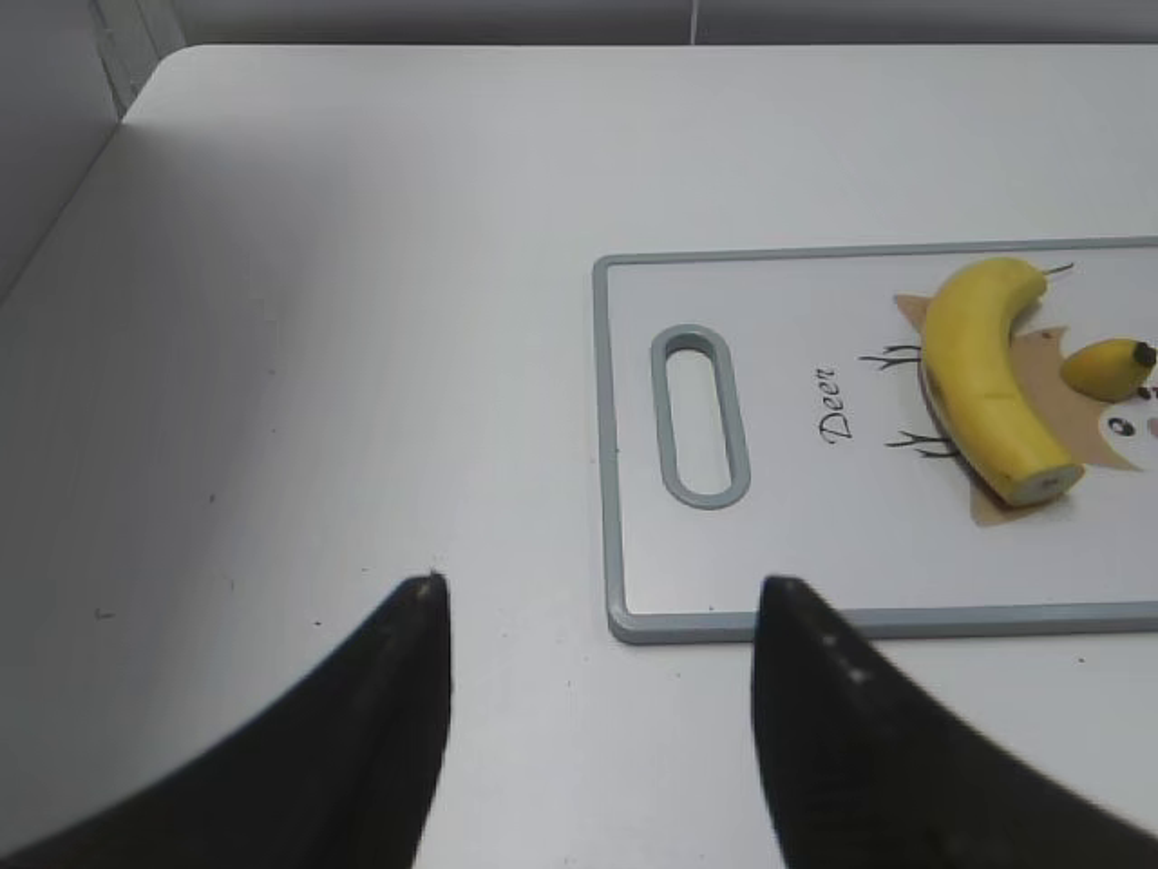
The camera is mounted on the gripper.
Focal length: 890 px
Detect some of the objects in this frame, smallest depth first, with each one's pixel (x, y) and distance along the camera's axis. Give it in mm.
- yellow banana: [970, 384], 392 mm
- yellow banana: [1111, 372], 410 mm

